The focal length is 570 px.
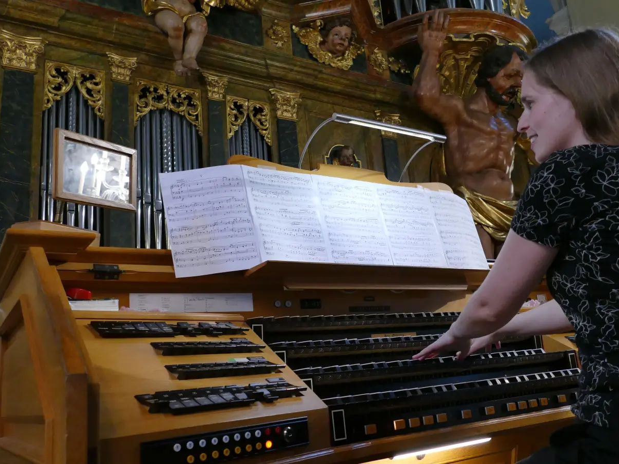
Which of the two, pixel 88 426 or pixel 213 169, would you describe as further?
pixel 213 169

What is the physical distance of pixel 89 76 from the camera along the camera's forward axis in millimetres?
4154

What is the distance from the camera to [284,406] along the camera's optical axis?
1.54 metres

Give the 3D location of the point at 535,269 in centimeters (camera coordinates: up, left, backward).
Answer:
(-8, -48, -118)

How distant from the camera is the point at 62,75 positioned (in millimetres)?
4079

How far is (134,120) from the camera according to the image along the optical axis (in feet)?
13.8

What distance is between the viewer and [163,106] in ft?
14.2

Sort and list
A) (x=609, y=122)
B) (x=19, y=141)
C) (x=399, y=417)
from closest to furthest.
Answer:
(x=609, y=122) < (x=399, y=417) < (x=19, y=141)

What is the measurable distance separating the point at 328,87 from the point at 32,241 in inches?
140

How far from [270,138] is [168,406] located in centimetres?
343

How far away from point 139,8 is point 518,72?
3.33 meters

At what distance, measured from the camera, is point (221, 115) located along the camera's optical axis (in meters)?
4.48

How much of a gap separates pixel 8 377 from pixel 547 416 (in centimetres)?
195

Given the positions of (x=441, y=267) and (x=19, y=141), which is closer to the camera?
(x=441, y=267)

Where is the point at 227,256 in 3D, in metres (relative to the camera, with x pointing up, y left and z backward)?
(-0.10, 0.32, -2.22)

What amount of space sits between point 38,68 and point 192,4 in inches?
47.8

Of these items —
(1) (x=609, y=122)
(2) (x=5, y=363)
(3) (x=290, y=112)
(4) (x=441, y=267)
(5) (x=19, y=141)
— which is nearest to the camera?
(1) (x=609, y=122)

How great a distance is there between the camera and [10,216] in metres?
3.52

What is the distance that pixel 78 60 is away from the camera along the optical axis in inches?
162

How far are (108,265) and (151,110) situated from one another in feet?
7.94

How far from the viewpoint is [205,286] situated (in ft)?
7.58

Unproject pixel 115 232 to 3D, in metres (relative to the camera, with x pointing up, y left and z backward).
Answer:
(-0.01, 1.28, -3.82)

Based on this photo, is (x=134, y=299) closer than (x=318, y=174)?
Yes
